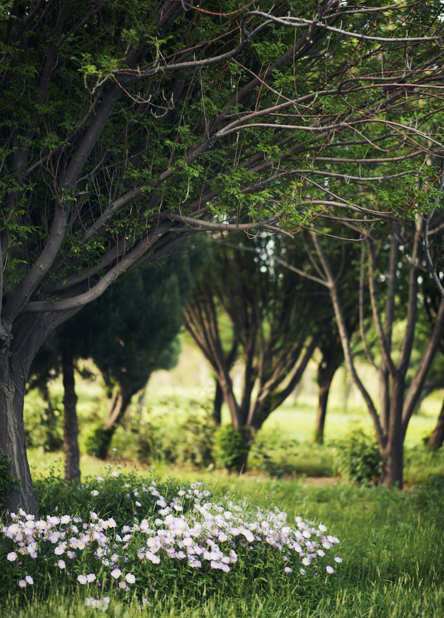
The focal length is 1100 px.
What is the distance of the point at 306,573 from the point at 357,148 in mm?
3294

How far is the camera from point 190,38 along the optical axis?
794 centimetres

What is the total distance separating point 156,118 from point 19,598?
3.50 m

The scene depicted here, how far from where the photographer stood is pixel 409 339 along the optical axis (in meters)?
16.7

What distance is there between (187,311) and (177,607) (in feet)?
51.4

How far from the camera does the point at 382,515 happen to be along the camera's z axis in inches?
505

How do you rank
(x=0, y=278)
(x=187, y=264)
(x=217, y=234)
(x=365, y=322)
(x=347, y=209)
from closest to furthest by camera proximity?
1. (x=0, y=278)
2. (x=347, y=209)
3. (x=187, y=264)
4. (x=217, y=234)
5. (x=365, y=322)

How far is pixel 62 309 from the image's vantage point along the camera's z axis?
8.39 metres

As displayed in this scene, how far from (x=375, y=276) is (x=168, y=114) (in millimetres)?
9825

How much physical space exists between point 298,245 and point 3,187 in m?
13.7

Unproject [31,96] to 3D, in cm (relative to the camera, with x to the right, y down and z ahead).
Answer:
(-135, -151, 784)

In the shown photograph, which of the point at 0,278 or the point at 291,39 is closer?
the point at 0,278

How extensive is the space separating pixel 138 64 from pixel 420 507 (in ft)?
26.2

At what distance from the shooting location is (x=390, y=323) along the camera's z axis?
17.2m

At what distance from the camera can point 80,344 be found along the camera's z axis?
15.2 metres

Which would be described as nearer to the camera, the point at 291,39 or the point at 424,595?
the point at 424,595

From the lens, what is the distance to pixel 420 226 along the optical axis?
41.9ft

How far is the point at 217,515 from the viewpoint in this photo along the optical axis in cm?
822

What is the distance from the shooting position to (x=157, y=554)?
756 cm

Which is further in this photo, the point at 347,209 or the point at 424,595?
the point at 347,209

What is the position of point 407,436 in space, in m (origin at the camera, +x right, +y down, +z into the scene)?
(6.55, 4.51, 38.91)

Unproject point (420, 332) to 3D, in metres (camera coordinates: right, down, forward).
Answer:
(4.14, 0.49, 23.02)

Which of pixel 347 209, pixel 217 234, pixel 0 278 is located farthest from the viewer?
pixel 217 234
